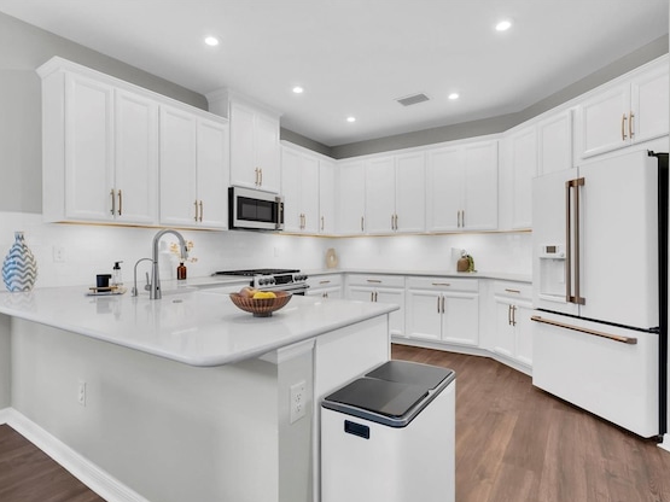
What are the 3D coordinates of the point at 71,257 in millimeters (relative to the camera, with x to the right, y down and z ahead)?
(-2112, 54, 2989)

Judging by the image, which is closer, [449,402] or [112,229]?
[449,402]

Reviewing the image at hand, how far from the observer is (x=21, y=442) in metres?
2.38

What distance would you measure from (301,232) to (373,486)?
13.0ft

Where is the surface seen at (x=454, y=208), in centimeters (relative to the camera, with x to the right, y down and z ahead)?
(151, -54, 478)

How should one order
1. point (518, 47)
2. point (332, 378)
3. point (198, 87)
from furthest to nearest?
1. point (198, 87)
2. point (518, 47)
3. point (332, 378)

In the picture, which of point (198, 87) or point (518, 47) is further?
point (198, 87)

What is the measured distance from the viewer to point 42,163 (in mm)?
2848

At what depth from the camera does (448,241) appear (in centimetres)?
518

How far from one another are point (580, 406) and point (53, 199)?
13.8 ft

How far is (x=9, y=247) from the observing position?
267 centimetres

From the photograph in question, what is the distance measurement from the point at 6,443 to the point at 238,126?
3.24m

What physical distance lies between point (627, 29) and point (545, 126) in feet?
3.31

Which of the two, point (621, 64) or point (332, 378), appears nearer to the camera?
point (332, 378)

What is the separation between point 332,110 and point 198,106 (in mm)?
1546

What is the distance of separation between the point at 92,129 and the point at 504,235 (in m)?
4.41

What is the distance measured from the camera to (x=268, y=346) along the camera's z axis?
3.69 feet

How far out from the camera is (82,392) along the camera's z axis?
2.03 m

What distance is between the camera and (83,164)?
277cm

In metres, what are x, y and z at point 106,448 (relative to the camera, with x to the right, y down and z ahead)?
(-1.17, 1.01, 1.90)

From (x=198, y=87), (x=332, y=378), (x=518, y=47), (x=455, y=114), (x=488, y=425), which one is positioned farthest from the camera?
(x=455, y=114)

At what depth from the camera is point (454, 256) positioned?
498 cm

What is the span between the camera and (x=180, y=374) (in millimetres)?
1574
